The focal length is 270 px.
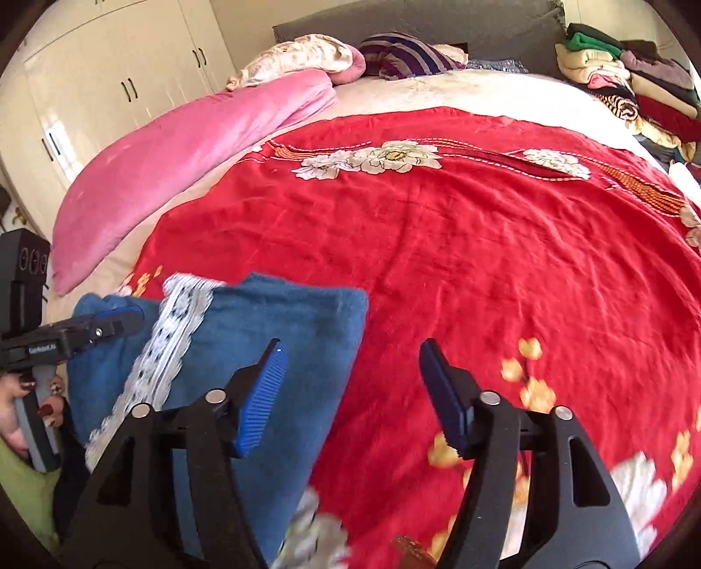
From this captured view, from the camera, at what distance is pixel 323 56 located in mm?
893

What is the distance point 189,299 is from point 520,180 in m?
0.331

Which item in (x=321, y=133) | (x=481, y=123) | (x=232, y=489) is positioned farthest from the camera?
(x=321, y=133)

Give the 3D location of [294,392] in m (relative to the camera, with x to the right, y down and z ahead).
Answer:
(-0.030, 0.060, 0.133)

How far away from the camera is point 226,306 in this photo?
0.172m

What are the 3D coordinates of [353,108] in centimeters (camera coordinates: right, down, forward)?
(0.9, -49.7, 67.1)

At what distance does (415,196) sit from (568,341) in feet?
0.610

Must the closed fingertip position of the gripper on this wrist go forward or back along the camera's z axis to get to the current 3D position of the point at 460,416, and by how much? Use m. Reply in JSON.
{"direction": "back", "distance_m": 0.061}

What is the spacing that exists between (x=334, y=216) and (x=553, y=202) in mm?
221

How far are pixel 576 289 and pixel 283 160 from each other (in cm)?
43.7

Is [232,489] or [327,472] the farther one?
[327,472]

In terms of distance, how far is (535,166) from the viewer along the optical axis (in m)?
0.243

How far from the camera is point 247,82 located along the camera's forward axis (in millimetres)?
796

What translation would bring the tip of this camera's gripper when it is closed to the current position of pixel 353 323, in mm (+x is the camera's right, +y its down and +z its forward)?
(1, -11, 25)

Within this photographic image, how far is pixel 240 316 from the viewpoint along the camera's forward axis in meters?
0.164

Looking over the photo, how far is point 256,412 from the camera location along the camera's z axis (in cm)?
7.8

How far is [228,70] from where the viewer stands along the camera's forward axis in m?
1.917

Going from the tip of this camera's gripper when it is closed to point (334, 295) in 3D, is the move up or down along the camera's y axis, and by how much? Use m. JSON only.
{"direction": "up", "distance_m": 0.027}

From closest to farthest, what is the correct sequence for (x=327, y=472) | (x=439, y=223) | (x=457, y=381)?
(x=457, y=381) → (x=327, y=472) → (x=439, y=223)

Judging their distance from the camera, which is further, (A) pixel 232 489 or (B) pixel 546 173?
(B) pixel 546 173

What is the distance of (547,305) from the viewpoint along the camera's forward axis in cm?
14.7

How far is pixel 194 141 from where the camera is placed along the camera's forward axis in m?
0.522

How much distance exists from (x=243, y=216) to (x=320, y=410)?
0.776 feet

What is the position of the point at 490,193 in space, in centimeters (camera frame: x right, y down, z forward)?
(13.5, -8.3, 22.6)

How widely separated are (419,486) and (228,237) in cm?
28.3

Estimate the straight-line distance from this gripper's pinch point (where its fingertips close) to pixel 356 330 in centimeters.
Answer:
2.5
